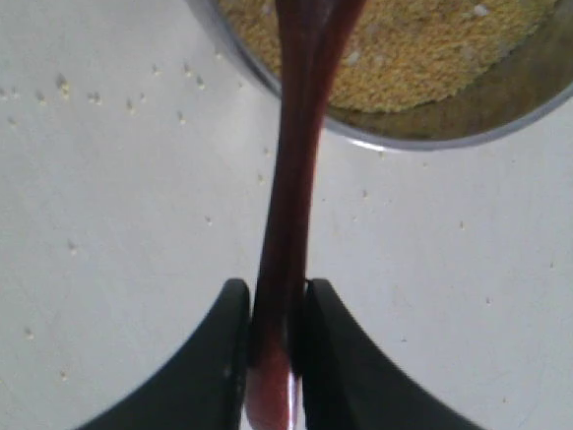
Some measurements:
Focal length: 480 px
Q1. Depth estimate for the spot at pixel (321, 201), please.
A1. roughly 190 mm

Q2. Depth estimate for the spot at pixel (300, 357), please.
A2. roughly 108 mm

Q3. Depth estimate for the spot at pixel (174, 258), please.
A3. roughly 176 mm

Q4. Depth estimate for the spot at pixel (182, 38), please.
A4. roughly 152 mm

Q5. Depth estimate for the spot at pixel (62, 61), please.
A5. roughly 143 mm

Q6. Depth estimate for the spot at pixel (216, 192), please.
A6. roughly 174 mm

